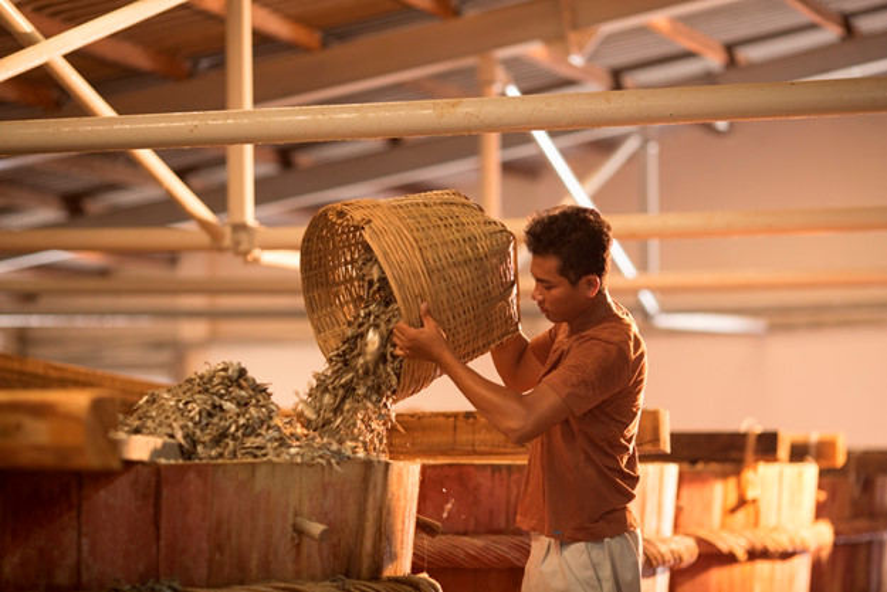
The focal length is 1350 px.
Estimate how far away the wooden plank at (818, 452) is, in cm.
674.6
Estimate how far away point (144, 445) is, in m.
2.773
